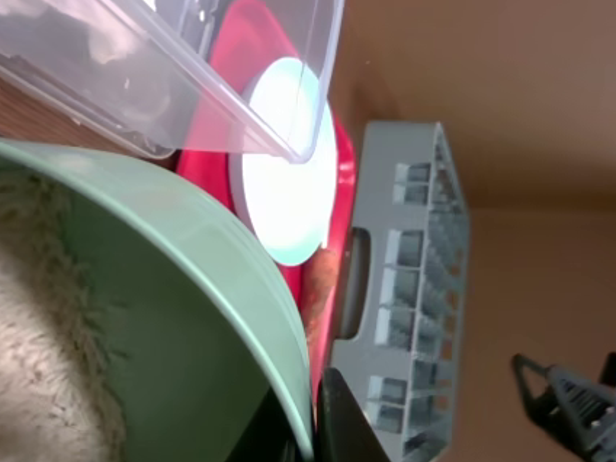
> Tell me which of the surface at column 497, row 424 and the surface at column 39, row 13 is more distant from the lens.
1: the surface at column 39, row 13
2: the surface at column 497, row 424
2
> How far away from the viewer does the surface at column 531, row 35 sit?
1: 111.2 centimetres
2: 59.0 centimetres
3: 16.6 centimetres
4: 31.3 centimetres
2
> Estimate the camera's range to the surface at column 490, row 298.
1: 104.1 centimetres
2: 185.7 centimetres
1
